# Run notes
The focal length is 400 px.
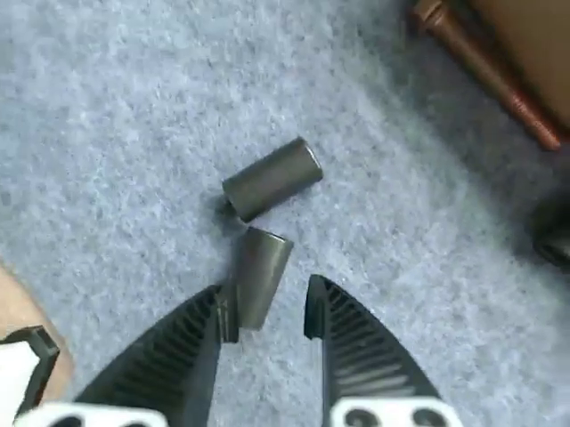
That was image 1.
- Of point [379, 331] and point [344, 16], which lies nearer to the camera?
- Point [379, 331]
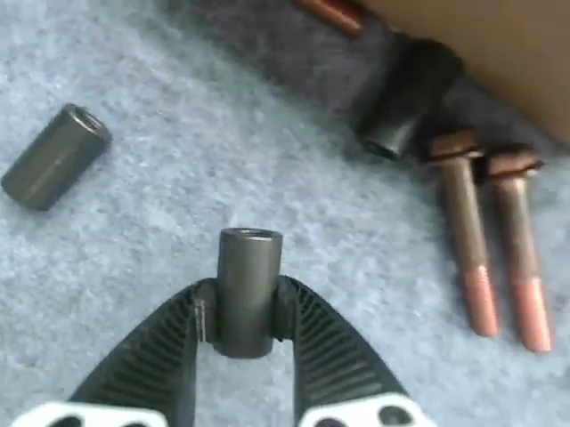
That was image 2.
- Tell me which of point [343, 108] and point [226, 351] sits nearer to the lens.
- Point [226, 351]
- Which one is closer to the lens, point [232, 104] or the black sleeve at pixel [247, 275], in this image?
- The black sleeve at pixel [247, 275]
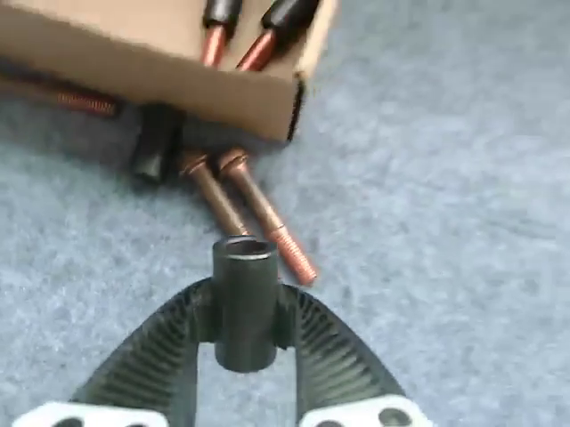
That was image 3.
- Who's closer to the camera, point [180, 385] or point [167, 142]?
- Point [180, 385]
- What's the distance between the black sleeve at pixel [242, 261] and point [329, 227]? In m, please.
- 0.098 m
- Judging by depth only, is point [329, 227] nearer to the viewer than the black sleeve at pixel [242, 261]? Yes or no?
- No
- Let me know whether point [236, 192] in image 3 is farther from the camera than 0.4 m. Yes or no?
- No
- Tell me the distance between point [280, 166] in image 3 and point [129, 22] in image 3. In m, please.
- 0.107 m
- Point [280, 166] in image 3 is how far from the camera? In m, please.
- 0.204 m
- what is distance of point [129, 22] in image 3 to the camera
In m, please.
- 0.207 m
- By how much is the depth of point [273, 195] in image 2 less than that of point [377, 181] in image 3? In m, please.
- 0.061 m
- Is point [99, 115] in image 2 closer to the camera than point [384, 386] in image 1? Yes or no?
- No
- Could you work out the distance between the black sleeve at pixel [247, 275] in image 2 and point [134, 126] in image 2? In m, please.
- 0.070 m
